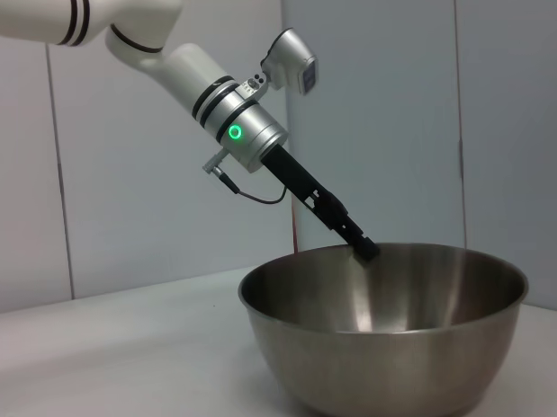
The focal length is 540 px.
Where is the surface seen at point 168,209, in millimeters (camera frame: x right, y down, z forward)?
(-181, 2, 900)

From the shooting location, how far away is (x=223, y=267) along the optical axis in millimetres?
963

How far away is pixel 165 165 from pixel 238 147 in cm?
39.9

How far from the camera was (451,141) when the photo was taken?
28.26 inches

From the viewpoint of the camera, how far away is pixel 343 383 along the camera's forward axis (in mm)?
357

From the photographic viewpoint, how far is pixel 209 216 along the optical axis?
94.1 cm

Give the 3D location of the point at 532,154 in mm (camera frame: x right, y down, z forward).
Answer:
(289, -62, 625)

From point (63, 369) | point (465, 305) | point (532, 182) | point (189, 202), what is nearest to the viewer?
point (465, 305)

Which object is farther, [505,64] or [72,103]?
[72,103]

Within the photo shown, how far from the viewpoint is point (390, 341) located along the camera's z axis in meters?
0.336

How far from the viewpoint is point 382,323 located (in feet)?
1.672

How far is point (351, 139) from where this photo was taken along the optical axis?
0.885 metres

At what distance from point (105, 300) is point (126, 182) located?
0.184 m

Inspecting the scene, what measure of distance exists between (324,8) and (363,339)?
2.254 feet

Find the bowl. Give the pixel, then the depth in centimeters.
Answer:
(385, 350), 33.9 centimeters

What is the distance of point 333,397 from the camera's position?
0.368 metres

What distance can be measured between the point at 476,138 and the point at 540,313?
222mm

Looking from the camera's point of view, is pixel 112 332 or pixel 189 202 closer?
pixel 112 332
